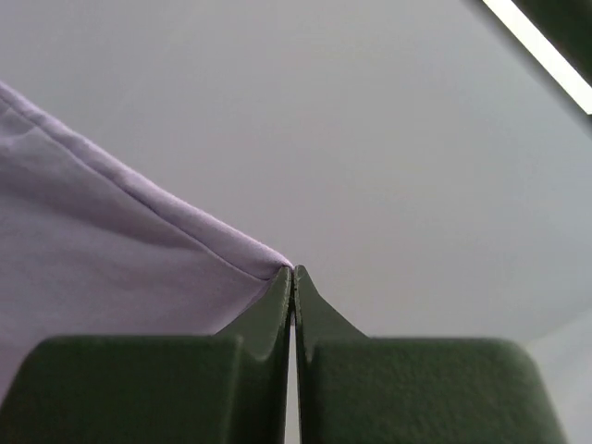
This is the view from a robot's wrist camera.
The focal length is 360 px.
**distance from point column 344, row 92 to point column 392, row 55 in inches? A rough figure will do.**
Approximately 4 inches.

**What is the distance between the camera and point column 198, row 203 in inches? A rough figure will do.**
Approximately 28 inches.

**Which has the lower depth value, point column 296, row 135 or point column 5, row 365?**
Point column 5, row 365.

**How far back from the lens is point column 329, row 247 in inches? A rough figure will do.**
Approximately 26 inches.

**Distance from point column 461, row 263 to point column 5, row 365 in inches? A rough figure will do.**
Approximately 24 inches.

